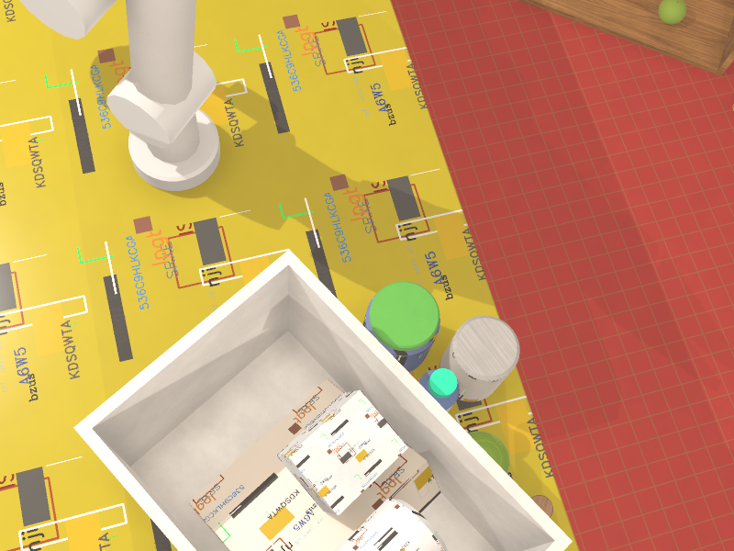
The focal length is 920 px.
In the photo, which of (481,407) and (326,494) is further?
(481,407)

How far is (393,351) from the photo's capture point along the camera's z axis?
3.309ft

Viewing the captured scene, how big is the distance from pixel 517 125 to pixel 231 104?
3.168 feet

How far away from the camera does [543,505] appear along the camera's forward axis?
39.81 inches

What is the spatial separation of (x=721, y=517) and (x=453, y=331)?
93.7 centimetres

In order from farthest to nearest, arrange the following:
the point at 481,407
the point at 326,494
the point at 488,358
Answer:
1. the point at 481,407
2. the point at 488,358
3. the point at 326,494

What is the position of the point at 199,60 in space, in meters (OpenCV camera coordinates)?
(-0.186, -0.239, 1.020)

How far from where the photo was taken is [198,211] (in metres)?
1.15

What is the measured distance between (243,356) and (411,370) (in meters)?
0.20

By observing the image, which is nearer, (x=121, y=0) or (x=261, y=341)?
(x=261, y=341)

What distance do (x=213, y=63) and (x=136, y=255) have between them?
289 millimetres

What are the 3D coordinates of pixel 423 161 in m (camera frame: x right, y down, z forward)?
(0.074, -0.149, 1.199)

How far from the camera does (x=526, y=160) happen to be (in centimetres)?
199.1

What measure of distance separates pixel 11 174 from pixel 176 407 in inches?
15.47

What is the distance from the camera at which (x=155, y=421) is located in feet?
3.17

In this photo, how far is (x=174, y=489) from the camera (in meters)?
1.02

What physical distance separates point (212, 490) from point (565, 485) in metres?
0.96

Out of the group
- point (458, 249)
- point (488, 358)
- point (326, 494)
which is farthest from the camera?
point (458, 249)

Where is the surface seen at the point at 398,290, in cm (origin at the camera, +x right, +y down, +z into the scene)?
(3.5, 1.7, 101.5)

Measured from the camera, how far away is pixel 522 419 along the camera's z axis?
3.569 feet

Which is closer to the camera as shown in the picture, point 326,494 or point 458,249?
point 326,494

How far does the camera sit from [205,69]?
1027 millimetres

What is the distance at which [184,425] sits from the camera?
3.444 ft
